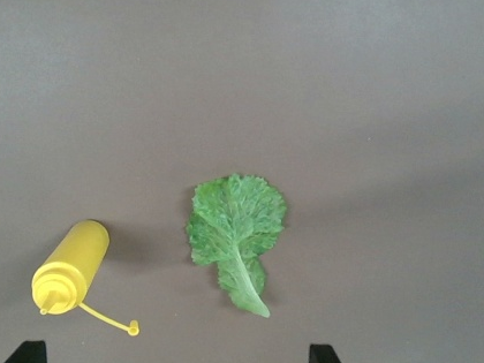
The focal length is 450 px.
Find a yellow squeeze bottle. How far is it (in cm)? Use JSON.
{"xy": [61, 282], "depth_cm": 37.7}
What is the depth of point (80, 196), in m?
0.512
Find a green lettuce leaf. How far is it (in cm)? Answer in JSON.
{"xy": [235, 224], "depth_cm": 51.3}
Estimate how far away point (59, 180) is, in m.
0.506
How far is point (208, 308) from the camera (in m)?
0.557
